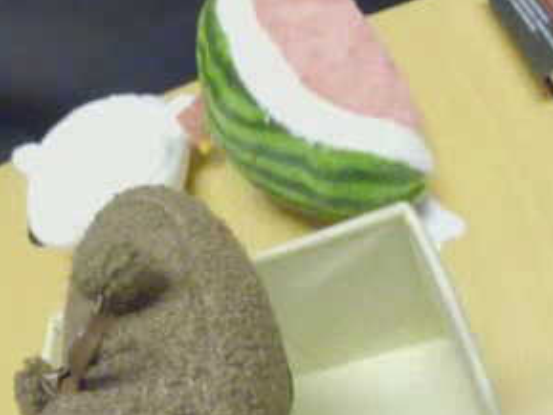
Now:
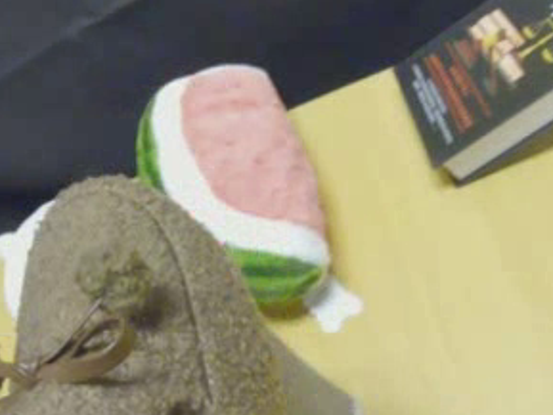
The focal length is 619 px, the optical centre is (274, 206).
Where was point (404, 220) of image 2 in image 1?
[504, 136]
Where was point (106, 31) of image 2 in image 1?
out of view
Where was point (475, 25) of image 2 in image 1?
out of view
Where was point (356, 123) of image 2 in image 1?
[439, 34]
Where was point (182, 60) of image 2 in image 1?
out of view
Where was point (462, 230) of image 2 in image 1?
out of view
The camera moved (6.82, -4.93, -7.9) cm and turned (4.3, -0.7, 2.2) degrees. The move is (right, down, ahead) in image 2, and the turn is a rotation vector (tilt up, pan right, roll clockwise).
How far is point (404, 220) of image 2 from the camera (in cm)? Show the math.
In image 1: (504, 136)
Lens distortion: too large to triangulate
Estimated depth ≈ 54.4 cm
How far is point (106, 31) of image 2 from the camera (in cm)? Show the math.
In image 1: out of view, so can't triangulate
Estimated depth ≈ 72.6 cm
